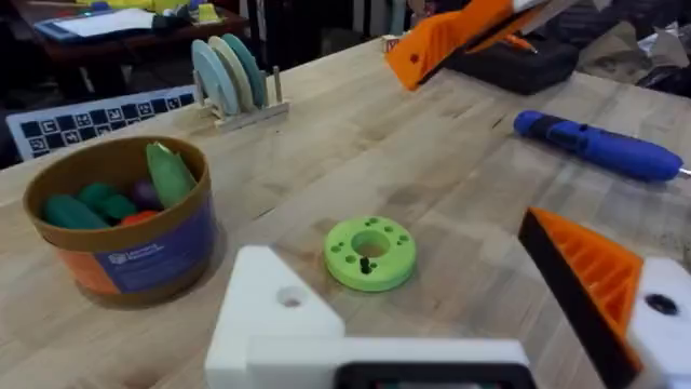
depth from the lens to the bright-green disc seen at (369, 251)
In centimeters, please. The depth is 39.4 centimeters.
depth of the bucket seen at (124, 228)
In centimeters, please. The depth is 28.1 centimeters.
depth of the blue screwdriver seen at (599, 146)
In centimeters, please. The depth is 51.5 centimeters.
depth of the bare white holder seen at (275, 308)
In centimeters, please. The depth is 10.6 centimeters.
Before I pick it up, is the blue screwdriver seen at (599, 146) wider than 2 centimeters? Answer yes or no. Yes.
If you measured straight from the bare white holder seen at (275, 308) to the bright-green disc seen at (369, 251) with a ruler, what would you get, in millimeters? Roughly 292 millimeters.
